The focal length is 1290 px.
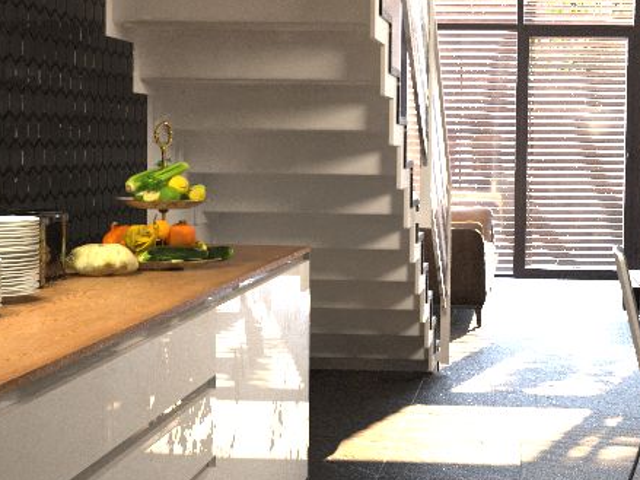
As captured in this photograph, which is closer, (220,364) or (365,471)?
(220,364)

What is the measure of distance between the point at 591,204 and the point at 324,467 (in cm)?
765

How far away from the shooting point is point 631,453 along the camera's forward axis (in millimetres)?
5210

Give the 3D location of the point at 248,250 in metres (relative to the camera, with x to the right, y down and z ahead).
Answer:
(-0.24, 0.03, 4.45)

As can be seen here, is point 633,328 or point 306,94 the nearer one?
point 633,328

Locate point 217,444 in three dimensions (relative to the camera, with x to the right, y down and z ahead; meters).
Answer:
(-0.26, 0.52, 3.35)

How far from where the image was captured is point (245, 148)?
5143mm

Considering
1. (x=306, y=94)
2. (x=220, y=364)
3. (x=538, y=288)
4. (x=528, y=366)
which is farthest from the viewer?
(x=538, y=288)

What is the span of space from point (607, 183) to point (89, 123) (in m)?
8.71

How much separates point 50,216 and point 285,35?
1407 mm

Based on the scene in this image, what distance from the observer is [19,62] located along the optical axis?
11.7ft

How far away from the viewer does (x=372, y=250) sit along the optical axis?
598 cm

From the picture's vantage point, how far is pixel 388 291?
6.28 metres

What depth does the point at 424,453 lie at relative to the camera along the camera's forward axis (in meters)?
5.27

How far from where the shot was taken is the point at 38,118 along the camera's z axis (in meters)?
3.71

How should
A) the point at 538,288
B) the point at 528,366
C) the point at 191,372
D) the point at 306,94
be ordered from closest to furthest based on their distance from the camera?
the point at 191,372, the point at 306,94, the point at 528,366, the point at 538,288

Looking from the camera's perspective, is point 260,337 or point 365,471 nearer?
point 260,337

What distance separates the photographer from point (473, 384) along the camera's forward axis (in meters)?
6.77

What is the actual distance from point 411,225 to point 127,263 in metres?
2.14

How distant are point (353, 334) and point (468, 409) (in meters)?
0.79

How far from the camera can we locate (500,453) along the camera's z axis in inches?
207

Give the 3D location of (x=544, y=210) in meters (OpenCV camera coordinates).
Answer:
(2.15, -0.28, 12.22)

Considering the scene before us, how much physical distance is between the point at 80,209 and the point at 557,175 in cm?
867
